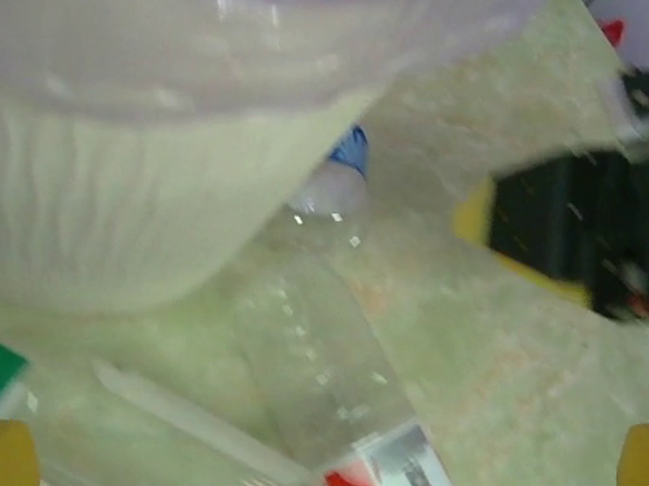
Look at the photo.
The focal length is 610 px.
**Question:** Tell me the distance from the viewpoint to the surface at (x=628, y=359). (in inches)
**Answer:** 20.1 inches

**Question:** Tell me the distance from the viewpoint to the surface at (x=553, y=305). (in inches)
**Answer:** 19.7 inches

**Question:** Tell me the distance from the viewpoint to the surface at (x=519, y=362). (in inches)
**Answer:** 17.9 inches

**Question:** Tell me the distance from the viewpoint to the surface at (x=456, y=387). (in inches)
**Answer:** 16.4 inches

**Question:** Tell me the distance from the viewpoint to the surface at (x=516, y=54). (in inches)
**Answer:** 26.2 inches

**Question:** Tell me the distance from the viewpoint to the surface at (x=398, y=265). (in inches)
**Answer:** 17.6 inches

